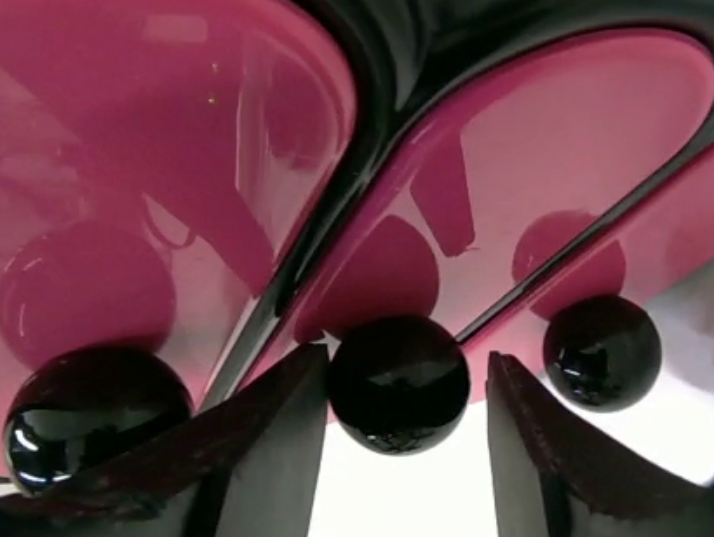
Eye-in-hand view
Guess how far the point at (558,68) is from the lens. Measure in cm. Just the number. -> 8.1
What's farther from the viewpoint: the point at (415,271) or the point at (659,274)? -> point at (659,274)
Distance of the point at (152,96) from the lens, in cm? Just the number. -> 7.2
